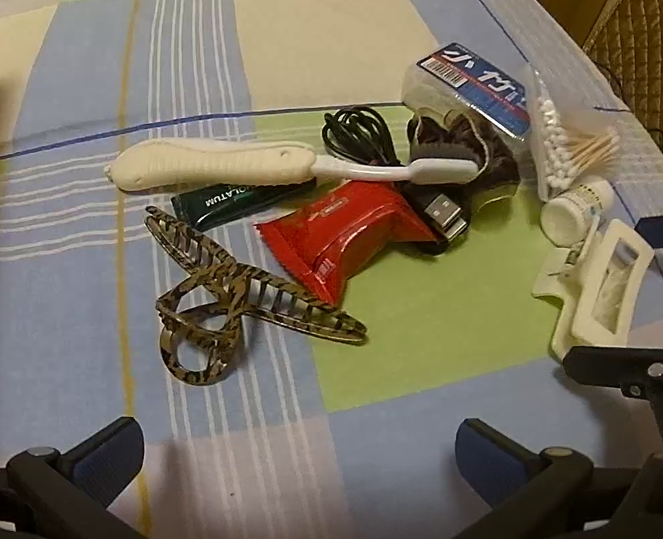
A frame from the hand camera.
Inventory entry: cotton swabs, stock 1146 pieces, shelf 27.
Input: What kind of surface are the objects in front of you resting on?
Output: A patterned, multicoloured cloth
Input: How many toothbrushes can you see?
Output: Just one
Input: How far away does the spot at pixel (225, 424) sit from the point where this was shot in centimeters?
Output: It's about 17.7 cm away.
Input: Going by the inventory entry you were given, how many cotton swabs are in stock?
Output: 1146 pieces
Input: Give the depth of the red snack packet at (350, 240) relative to the camera. I need it in centimeters.
Output: Roughly 20.1 cm.
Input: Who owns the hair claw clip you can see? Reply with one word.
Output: Unknown
Input: Guess how far the spot at pixel (557, 392) is from the lens. I need it in centimeters.
Output: 20.4 cm or so.
